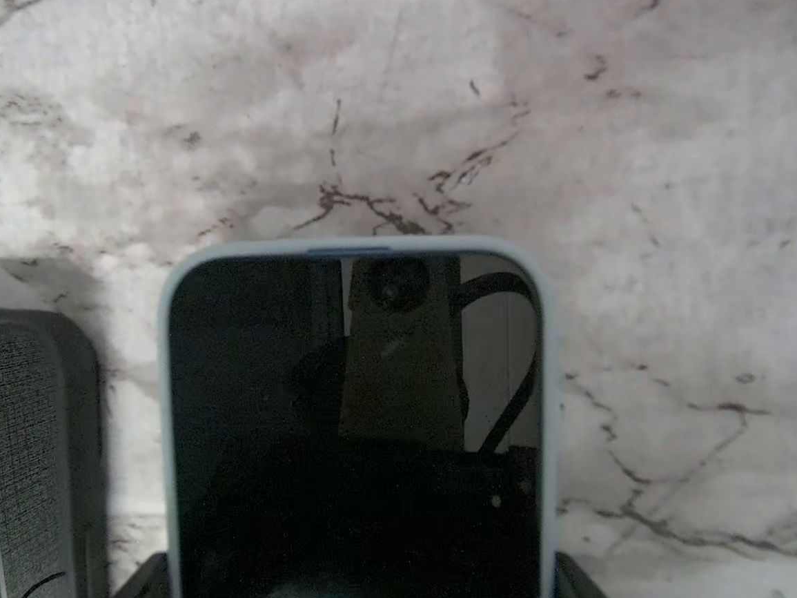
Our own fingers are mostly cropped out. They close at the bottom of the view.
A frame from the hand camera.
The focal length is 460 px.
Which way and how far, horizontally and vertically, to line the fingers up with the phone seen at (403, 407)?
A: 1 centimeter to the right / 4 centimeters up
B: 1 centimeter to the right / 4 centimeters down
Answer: A
